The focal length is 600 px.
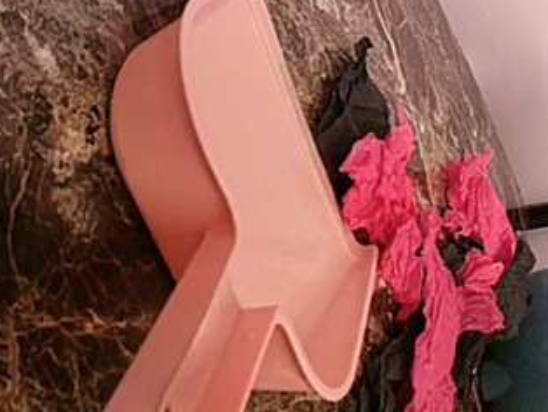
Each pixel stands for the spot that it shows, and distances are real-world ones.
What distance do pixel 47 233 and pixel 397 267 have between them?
0.608 feet

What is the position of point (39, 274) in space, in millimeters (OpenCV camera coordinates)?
(-56, 17, 135)

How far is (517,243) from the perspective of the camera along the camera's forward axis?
47.7 cm

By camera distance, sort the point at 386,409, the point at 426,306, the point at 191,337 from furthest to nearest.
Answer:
the point at 426,306, the point at 386,409, the point at 191,337

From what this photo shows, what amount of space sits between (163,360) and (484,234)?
39.9cm

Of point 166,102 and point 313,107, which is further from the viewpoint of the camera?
point 313,107

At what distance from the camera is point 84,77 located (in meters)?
0.157

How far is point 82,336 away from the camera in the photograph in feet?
0.470

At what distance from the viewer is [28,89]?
0.458 feet

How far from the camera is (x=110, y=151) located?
0.162 m

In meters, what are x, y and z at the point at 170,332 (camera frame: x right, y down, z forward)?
(-0.020, 0.025, 0.116)

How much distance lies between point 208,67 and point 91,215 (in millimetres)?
78

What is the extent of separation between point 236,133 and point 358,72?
0.403ft

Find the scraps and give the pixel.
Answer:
[430, 262]

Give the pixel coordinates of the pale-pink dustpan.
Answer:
[229,192]

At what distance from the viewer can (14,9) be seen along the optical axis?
0.453 ft

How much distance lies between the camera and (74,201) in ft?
0.485

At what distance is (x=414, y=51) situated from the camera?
0.457 metres

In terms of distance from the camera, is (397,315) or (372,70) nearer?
(397,315)
